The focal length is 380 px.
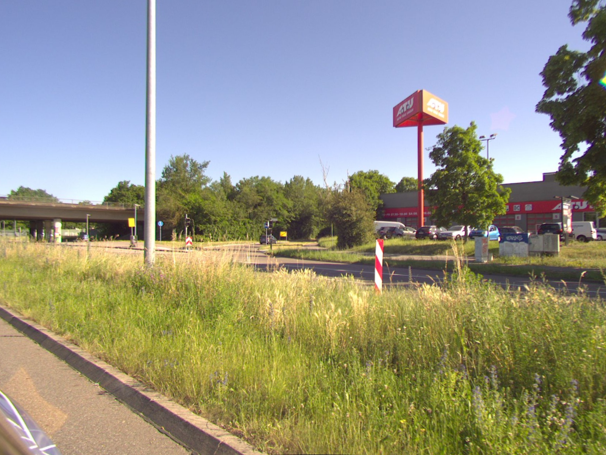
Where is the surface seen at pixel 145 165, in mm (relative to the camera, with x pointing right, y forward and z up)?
(-3602, 8786, 1382)

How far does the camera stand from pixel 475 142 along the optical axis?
94.5ft

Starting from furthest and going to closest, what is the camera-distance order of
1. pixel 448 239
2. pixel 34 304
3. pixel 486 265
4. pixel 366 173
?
pixel 366 173, pixel 448 239, pixel 486 265, pixel 34 304

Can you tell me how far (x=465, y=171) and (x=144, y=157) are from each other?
22.8 metres

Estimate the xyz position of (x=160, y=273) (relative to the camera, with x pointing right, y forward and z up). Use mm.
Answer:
(-2884, 7813, -917)

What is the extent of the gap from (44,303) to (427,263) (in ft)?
54.1

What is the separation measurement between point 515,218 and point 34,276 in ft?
206

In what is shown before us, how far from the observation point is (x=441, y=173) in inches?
1015

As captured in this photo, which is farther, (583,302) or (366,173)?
(366,173)

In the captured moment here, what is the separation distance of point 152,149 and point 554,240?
22275 mm

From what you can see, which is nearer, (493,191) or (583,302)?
(583,302)

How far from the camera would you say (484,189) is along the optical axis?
83.6ft

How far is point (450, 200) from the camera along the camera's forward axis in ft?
88.3

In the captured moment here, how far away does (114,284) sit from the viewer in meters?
8.42

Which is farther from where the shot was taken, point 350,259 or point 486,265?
point 350,259

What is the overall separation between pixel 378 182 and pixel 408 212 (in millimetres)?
16876

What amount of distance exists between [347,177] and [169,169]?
35.3 metres

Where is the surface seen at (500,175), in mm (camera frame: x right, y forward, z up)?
(14565, 27254, 3733)

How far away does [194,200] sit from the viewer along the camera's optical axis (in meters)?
75.0

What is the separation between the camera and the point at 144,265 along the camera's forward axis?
8.70 metres

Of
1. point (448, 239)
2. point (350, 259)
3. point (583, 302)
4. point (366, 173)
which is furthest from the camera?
point (366, 173)

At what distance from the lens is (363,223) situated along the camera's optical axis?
114 feet

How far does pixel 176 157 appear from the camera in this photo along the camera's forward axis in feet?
252
